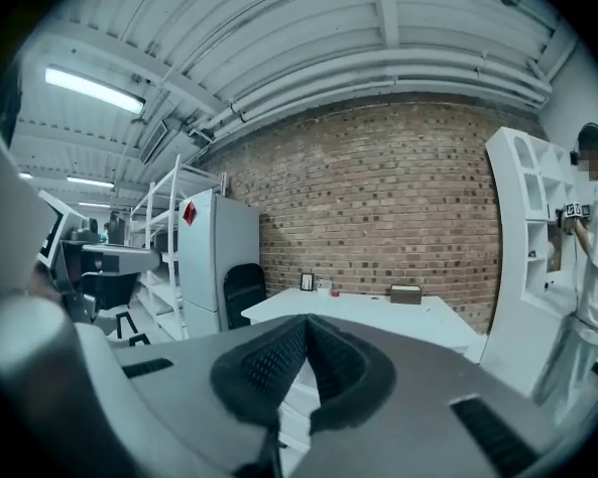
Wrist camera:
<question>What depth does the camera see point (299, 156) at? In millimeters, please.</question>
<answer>1325</answer>
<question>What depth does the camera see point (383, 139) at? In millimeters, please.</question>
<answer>1001</answer>
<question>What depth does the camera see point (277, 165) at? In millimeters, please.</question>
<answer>1424</answer>
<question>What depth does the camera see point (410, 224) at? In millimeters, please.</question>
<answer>930</answer>
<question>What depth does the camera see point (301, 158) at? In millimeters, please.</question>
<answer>1316</answer>
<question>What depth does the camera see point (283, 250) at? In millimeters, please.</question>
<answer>1376</answer>
